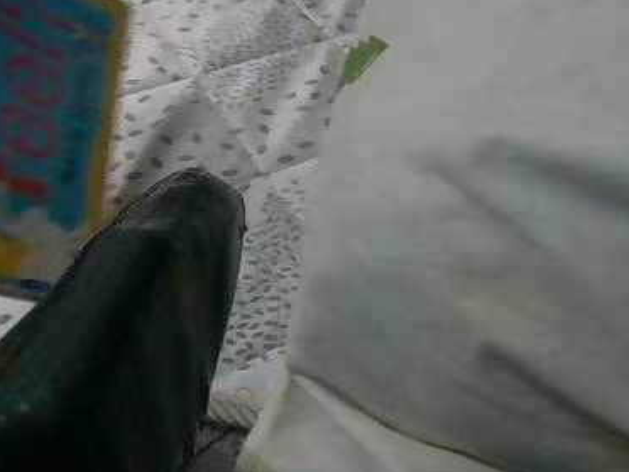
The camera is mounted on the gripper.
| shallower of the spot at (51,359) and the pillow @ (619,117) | the spot at (51,359) |
